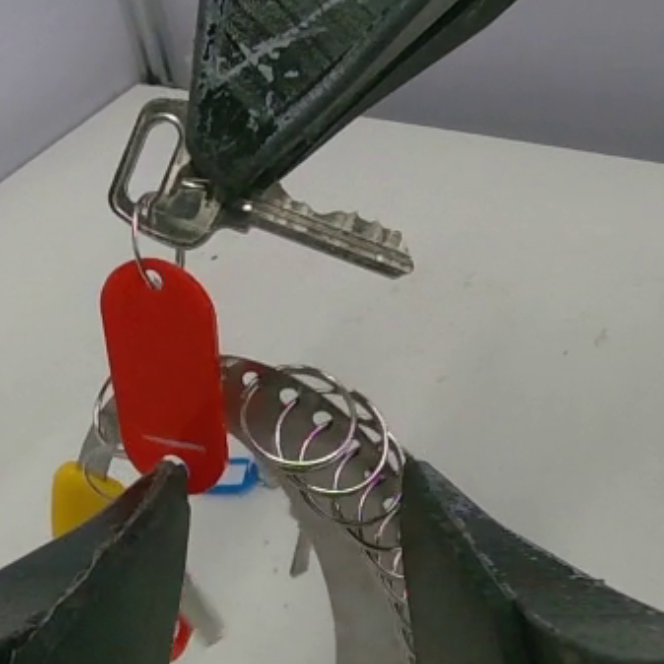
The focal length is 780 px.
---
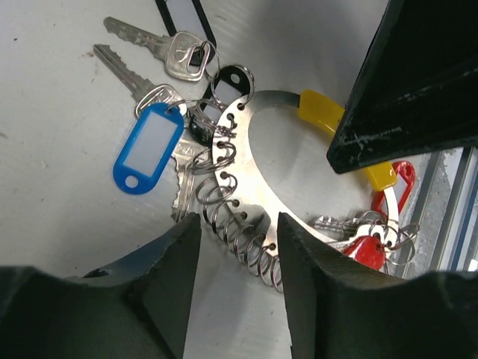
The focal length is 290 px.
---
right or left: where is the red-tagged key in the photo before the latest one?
left

